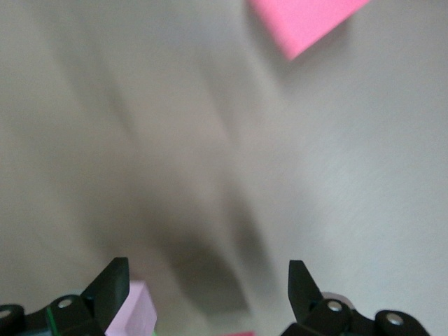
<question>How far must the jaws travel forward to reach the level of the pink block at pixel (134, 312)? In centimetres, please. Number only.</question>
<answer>12.7</answer>
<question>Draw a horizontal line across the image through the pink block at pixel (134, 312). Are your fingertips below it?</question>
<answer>no</answer>
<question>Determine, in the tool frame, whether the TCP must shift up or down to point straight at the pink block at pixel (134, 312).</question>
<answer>down</answer>
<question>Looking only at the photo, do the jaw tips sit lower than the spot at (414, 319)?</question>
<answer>no</answer>
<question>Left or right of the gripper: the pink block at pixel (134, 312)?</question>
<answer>left</answer>
